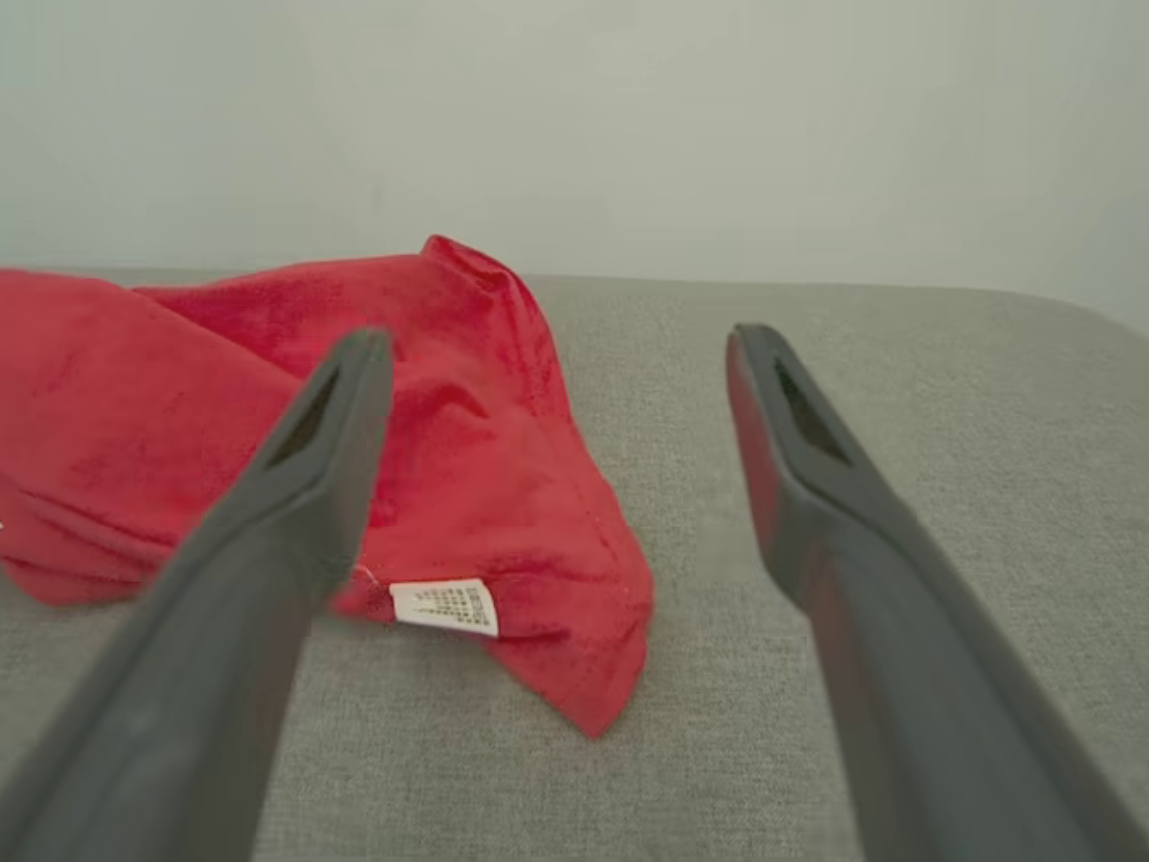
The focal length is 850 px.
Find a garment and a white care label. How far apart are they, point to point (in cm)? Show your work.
Garment: at (31, 408), depth: about 23.9 cm
White care label: at (453, 603), depth: about 22.5 cm
Difference in the image plane: about 13.3 cm
Depth difference = 23.9 - 22.5 = 1.4 cm
Distance = sqrt(difference in the image plane^2 + depth difference^2) = sqrt(13.3^2 + 1.4^2) = 13.4 cm
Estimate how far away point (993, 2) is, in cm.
60.9
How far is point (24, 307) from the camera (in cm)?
25.7
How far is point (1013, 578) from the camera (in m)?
0.29
